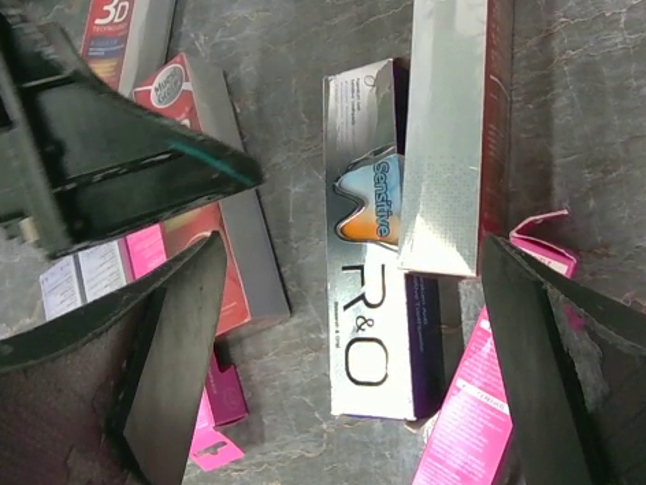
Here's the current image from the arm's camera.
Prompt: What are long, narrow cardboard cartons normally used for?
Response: They are normally used to package and protect a product for sale.

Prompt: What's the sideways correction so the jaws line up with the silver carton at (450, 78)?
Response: Right by 4.7 centimetres

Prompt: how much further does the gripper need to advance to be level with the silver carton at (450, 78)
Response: 11.9 centimetres

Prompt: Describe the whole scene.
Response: Several long, narrow cartons in silver, red and pink lie scattered and partly overlapping on a dark gray, marble-patterned surface. Dark gripper fingers reach in from the left and the lower corners.

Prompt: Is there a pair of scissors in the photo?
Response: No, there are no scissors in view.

